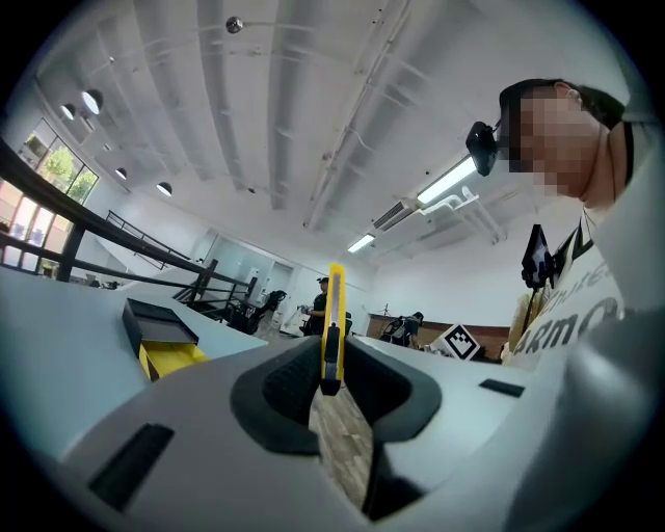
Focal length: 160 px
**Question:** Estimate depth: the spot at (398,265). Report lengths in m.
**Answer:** The camera sees the spot at (398,265) at a depth of 4.28 metres.

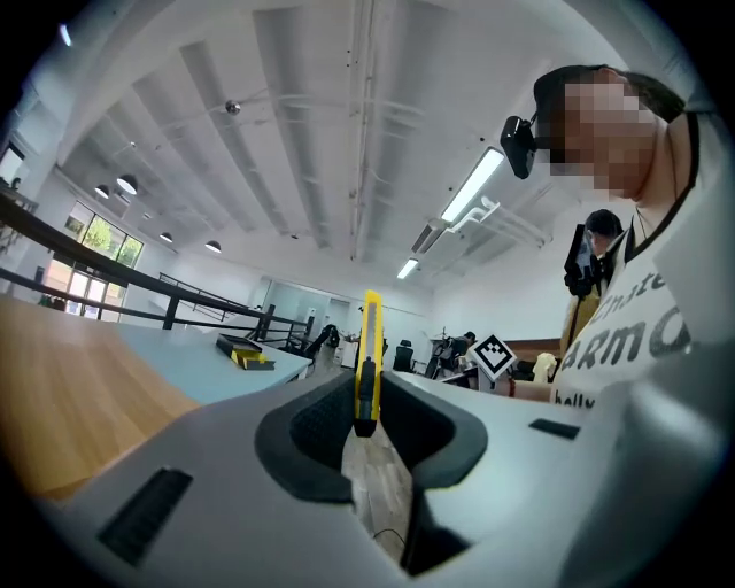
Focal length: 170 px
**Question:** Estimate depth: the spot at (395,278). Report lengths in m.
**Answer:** The camera sees the spot at (395,278) at a depth of 5.49 metres.

